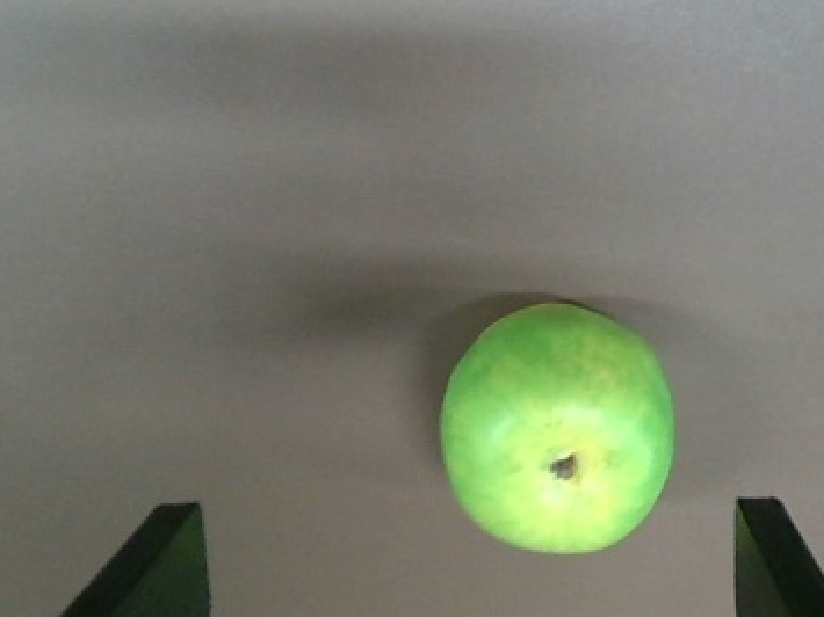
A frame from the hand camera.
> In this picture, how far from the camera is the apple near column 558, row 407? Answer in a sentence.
Its depth is about 10.7 inches.
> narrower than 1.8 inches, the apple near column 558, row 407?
No.
